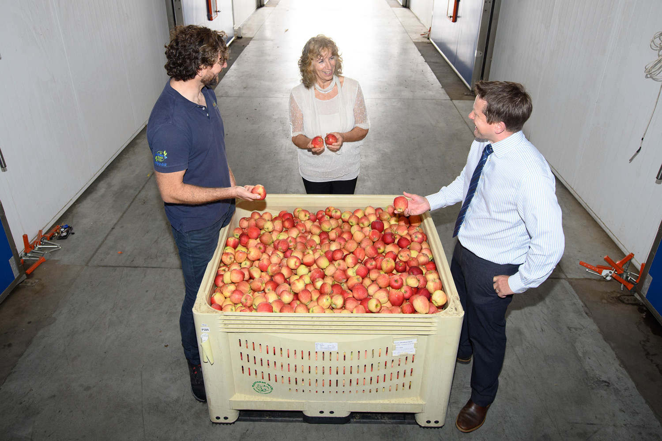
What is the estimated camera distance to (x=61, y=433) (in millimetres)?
2926

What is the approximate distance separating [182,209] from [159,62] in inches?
244

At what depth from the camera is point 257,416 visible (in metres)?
3.00

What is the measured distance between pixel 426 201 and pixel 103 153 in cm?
476

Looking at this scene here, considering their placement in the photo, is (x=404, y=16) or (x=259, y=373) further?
(x=404, y=16)

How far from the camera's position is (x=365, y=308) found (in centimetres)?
272

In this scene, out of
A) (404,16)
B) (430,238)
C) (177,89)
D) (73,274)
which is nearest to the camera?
(177,89)

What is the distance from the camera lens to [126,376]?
3.34 metres

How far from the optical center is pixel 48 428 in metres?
2.96

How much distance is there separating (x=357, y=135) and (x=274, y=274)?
1271mm

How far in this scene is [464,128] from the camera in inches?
299

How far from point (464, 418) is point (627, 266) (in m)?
2.57

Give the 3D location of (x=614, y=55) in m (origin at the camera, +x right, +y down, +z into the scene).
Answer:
(2.85, -1.66, 4.81)

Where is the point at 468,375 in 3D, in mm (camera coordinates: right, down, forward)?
(968, 1096, 3389)

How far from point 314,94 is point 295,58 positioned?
8015 millimetres

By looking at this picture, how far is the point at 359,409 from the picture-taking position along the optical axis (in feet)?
8.87

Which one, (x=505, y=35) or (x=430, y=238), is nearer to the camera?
(x=430, y=238)

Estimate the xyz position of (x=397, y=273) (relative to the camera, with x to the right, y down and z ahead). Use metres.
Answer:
(0.41, 0.33, 2.98)

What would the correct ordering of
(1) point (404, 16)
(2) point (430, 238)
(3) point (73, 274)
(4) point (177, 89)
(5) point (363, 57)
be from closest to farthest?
1. (4) point (177, 89)
2. (2) point (430, 238)
3. (3) point (73, 274)
4. (5) point (363, 57)
5. (1) point (404, 16)

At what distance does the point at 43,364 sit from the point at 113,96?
4004 millimetres

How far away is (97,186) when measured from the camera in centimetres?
587

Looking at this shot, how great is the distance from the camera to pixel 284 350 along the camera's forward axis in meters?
2.47
